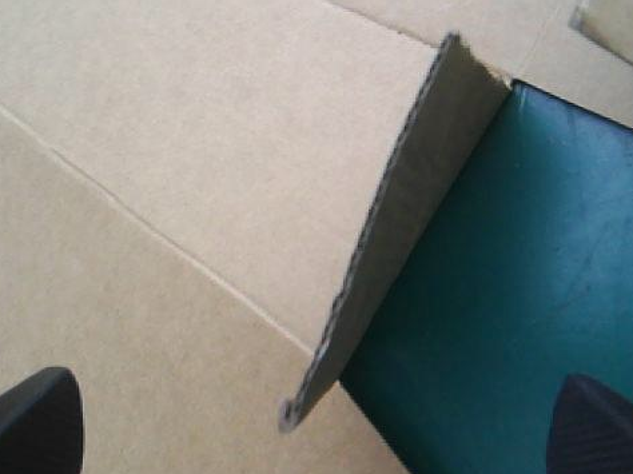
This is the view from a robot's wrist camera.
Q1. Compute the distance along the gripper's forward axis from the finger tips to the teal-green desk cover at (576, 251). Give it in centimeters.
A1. 6.6 centimeters in the pointing direction.

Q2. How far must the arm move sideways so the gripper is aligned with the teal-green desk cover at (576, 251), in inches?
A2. Looks like 2.8 inches to the right.

